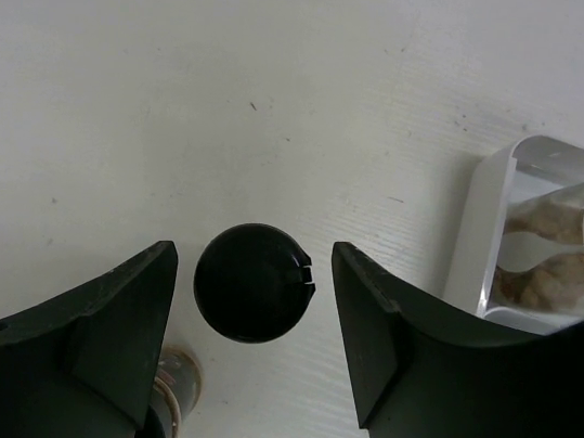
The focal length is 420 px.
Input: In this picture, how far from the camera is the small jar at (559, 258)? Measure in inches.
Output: 7.1 inches.
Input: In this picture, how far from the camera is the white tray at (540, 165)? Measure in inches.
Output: 9.9 inches.
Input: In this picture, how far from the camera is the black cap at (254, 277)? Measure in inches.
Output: 5.6 inches.
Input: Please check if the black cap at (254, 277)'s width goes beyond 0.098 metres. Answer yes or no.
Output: No.
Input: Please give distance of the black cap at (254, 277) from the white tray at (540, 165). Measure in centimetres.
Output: 20.7 centimetres.
